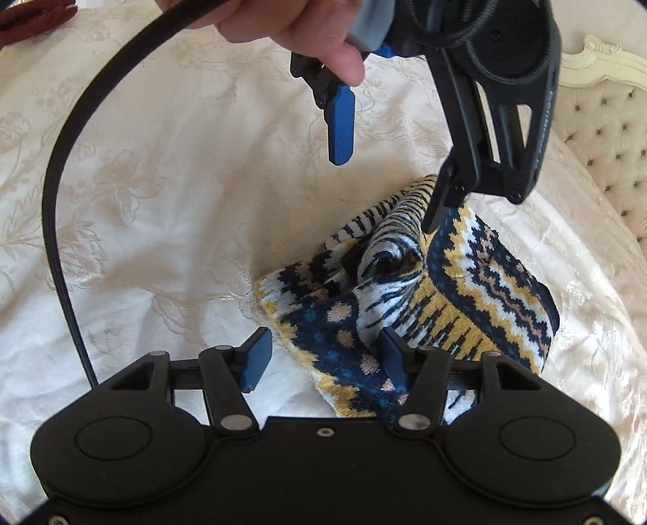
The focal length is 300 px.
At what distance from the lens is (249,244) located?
0.20 metres

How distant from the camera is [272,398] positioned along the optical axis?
156 millimetres

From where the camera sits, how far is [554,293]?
33.9 cm

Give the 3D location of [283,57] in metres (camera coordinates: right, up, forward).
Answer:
(-0.059, 0.276, 0.332)

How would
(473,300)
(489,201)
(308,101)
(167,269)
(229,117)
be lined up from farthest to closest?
(489,201) > (308,101) > (229,117) > (473,300) > (167,269)

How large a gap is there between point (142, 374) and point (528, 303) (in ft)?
0.96

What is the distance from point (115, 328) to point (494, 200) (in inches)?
17.42

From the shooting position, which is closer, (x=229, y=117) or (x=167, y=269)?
(x=167, y=269)

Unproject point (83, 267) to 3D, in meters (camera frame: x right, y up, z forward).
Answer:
(-0.154, -0.002, 0.145)

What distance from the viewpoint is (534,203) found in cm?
48.8

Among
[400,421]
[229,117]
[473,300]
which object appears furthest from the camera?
[229,117]

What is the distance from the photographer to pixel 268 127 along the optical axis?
25.9cm

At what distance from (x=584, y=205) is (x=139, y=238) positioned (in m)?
1.23

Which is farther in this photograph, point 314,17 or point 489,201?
point 489,201

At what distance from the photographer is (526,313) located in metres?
0.22

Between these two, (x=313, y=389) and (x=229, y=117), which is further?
(x=229, y=117)

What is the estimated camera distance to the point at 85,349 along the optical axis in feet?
0.41

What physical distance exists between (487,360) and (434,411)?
3.3 cm

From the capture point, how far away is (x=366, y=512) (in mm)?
35

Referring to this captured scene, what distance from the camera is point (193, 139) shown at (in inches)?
8.93

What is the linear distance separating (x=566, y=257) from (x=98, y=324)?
67.1 cm

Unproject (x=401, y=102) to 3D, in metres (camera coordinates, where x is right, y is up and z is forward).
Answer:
(0.119, 0.259, 0.426)

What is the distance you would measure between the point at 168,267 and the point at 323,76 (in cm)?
14.8
